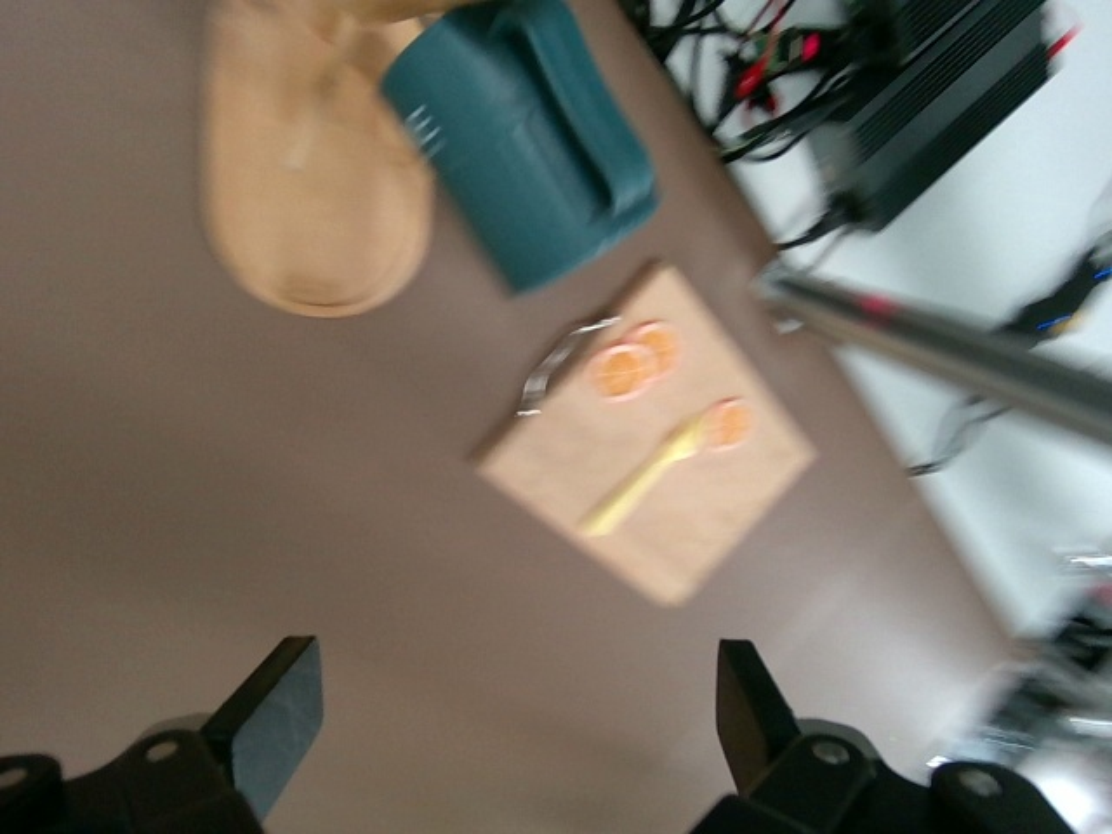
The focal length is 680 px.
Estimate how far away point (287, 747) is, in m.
0.133
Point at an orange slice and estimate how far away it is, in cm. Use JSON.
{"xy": [727, 424], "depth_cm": 69.2}
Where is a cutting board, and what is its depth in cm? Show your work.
Pixel: (558, 461)
Edge pixels: (571, 539), (739, 354)
Apparent size = sqrt((739 - 571)^2 + (539 - 354)^2) = 250 px
Physical size: about 24.6 cm
Distance from the camera = focal length * physical size / apparent size = 680 * 24.6 / 250 = 66.9 cm
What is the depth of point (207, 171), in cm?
41.0
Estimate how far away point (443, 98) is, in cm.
27.1
